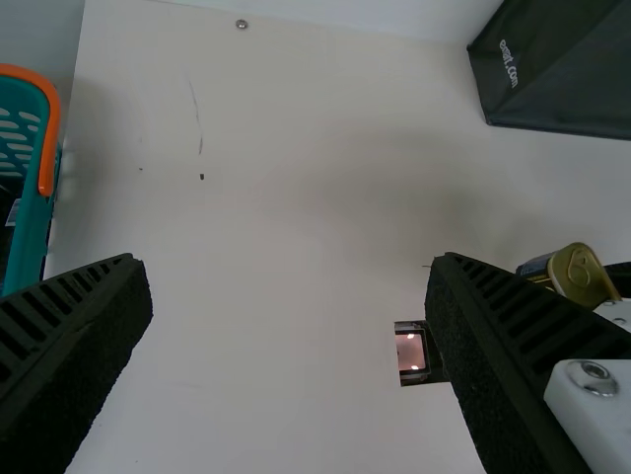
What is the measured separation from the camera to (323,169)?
42.2 centimetres

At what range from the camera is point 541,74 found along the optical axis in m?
0.416

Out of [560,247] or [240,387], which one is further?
[560,247]

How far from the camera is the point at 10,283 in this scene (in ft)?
0.848

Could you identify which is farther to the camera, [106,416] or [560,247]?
[560,247]

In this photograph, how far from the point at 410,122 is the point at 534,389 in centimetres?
44.4

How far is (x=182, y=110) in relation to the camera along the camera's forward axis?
1.330ft

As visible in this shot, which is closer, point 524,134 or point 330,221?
point 330,221

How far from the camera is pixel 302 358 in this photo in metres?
0.351

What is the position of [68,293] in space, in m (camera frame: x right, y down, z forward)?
(-0.059, 0.015, 0.092)

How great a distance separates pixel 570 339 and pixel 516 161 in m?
0.484

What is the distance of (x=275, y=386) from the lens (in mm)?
338

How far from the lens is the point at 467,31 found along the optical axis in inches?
20.37

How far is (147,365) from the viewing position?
0.319 metres

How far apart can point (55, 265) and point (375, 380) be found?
30.3 centimetres

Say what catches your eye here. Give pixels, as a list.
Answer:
- tin [582,274]

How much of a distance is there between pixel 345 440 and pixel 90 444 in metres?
0.205

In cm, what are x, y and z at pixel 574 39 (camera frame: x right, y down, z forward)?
(25.6, -19.0, 37.7)
